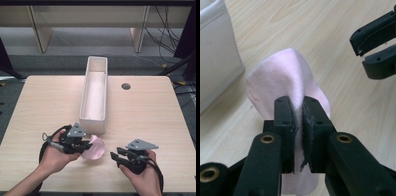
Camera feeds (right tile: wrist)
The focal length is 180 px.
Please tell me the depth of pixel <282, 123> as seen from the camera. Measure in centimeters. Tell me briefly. The z-distance from the camera to pixel <282, 123> is 7.8 cm.
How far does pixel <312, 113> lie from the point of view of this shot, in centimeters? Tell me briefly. The range from the camera to pixel <312, 113> is 8.7 cm.
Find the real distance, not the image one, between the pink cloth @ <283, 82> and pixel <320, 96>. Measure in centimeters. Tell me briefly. The pink cloth @ <283, 82> and pixel <320, 96> sit about 5.0 cm from each other.
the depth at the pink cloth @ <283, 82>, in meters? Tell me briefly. The z-distance from the camera to the pink cloth @ <283, 82> is 0.108 m.
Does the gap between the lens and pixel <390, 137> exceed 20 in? no
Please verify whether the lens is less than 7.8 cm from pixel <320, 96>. no
